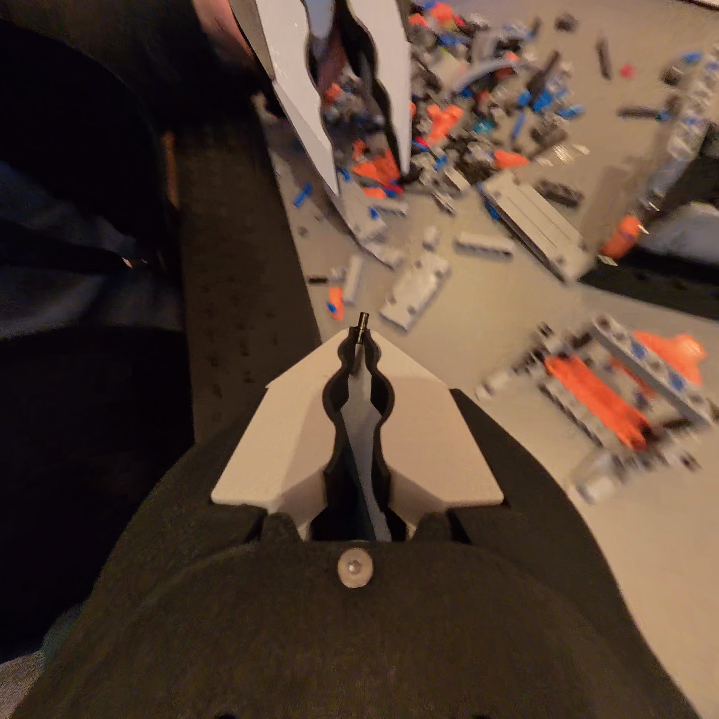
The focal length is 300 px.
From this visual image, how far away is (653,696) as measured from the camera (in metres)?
0.040

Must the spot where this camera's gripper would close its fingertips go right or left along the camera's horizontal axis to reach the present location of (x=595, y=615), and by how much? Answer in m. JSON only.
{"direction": "right", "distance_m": 0.037}

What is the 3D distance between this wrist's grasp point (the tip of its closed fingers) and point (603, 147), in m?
0.226

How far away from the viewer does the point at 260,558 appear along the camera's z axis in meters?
0.050

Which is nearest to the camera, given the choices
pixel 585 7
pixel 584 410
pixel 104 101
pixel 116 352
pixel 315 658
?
pixel 315 658

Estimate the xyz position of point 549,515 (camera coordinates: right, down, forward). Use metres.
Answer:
(0.039, 0.032, 0.061)

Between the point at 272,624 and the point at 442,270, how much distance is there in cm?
20.2

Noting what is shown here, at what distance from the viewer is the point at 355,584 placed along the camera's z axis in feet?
0.165

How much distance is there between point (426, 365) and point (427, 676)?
16.3 cm

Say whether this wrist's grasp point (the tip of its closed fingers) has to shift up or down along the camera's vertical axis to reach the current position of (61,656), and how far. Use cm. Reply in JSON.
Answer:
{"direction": "down", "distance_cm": 5.8}

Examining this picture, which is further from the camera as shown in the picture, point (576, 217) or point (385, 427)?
point (576, 217)

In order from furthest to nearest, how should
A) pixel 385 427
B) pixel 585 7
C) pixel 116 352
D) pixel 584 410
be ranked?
pixel 585 7, pixel 116 352, pixel 584 410, pixel 385 427

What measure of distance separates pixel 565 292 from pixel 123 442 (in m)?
0.296

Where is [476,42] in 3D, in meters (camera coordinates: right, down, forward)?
(0.101, -0.273, 0.260)

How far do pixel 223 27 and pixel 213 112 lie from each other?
102 millimetres

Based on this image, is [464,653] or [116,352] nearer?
[464,653]

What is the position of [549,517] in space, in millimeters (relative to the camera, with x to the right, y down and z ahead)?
(38, 32, 61)

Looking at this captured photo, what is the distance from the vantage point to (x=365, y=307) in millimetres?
220

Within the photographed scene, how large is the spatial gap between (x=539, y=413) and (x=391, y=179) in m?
0.207

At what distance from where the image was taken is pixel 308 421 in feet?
0.270

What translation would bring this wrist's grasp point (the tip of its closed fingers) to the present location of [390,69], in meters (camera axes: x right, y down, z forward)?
(0.017, -0.154, 0.024)

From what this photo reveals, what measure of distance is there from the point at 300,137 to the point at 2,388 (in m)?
0.212

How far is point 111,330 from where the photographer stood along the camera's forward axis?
19.5 cm

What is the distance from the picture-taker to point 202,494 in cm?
6.4

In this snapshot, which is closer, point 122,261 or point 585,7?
point 122,261

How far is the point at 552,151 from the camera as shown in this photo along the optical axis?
223 mm

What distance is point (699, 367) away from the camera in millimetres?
157
